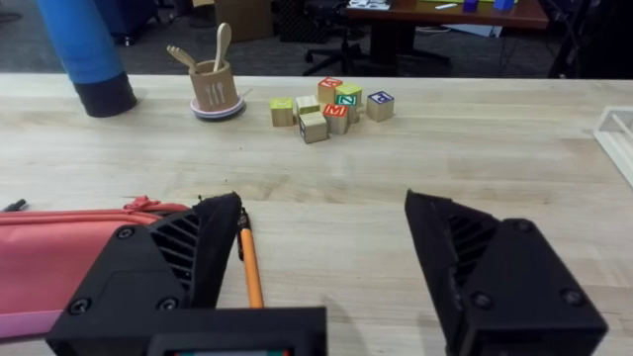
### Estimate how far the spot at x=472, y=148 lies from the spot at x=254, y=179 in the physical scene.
Around 28.2 centimetres.

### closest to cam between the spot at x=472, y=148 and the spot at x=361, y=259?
The spot at x=361, y=259 sits closer.

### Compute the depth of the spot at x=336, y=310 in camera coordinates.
The spot at x=336, y=310 sits about 30.6 centimetres away.

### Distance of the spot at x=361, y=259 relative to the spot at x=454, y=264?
Straight line: 22.3 centimetres.

